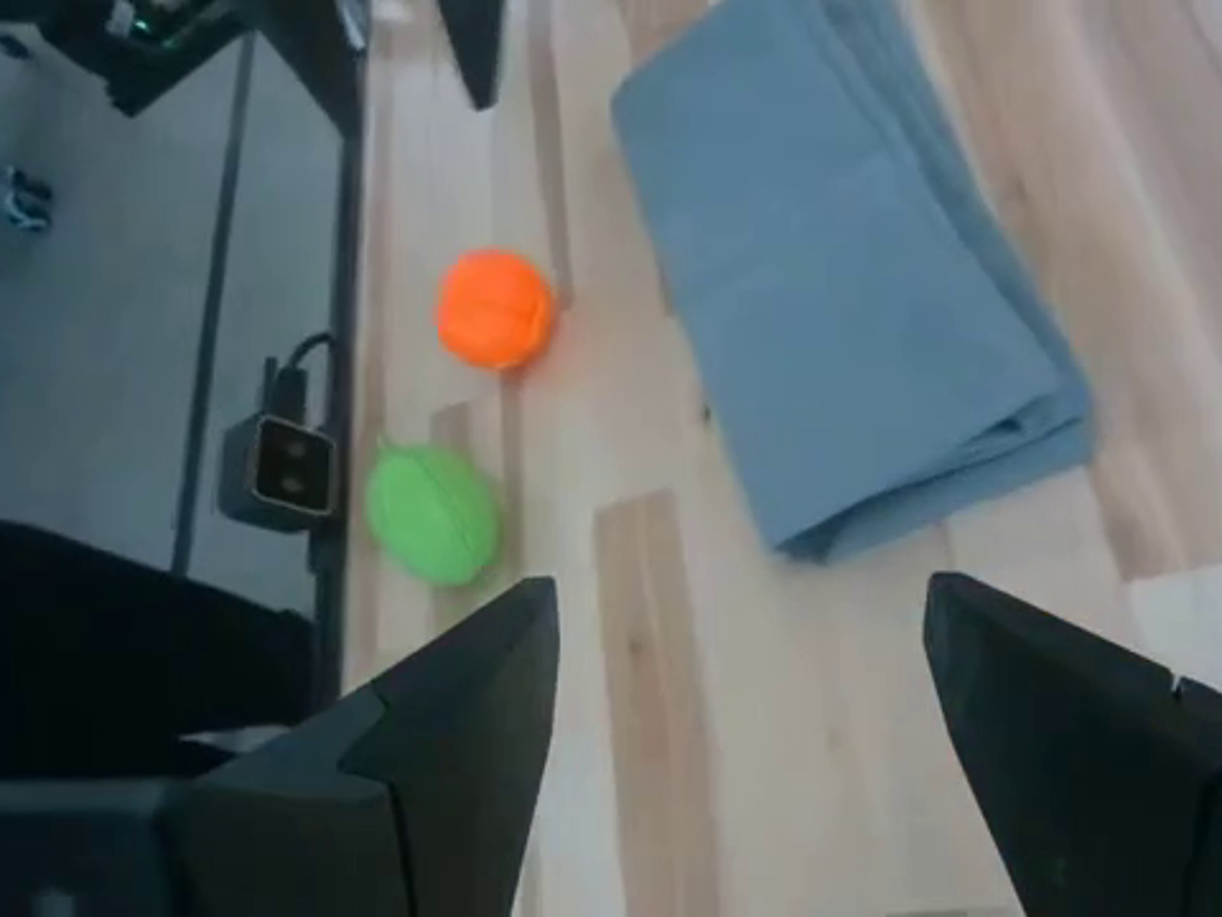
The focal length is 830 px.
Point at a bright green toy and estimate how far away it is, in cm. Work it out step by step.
Location: (434, 510)
Edges: (432, 447), (432, 582)
Apparent size = 582 − 447 = 135 px
Actual size ≈ 5.6 cm
Distance from the camera = focal length × actual size / apparent size = 830 × 5.6 / 135 = 34.4 cm
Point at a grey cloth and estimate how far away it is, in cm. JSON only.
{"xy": [884, 360], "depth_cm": 26.4}
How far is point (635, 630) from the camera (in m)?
0.31
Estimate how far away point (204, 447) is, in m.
2.07
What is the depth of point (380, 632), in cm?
37.4
